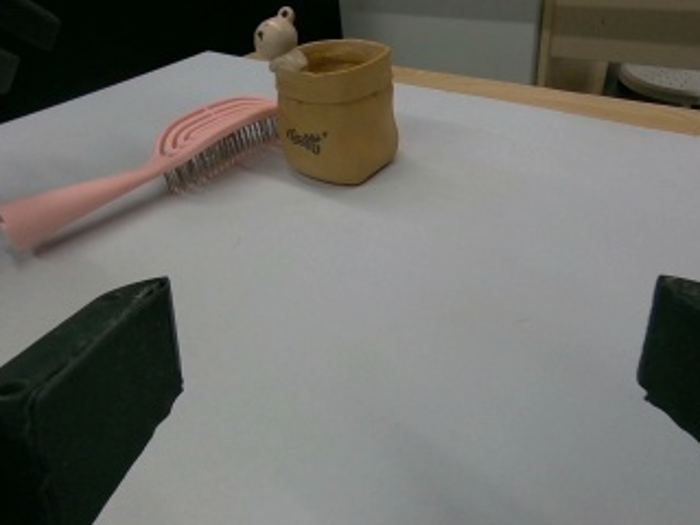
Which is nearer to the camera, would you say: the spot at x=534, y=92 or the spot at x=106, y=197?
=> The spot at x=106, y=197
Which is nearer to the camera, would you say: the spot at x=156, y=200 or the spot at x=434, y=44?
=> The spot at x=156, y=200
Which is nearer to the camera, would you say: the spot at x=246, y=130 or the spot at x=449, y=274?
=> The spot at x=449, y=274
The spot at x=648, y=200 — depth?
=> 0.267 meters
Next, the distance between the spot at x=648, y=200 and the spot at x=534, y=92.
=> 0.229 meters
